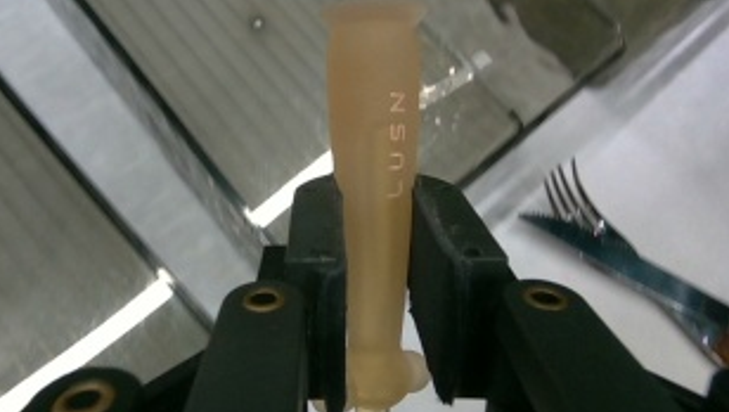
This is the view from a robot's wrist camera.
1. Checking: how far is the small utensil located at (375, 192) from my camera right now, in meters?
0.09 m
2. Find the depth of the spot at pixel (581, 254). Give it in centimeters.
25 cm
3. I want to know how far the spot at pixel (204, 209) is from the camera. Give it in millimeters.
219 mm
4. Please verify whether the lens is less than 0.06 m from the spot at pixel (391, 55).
Nope
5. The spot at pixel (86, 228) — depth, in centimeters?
21 cm
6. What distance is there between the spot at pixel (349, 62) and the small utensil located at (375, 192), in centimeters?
2 cm
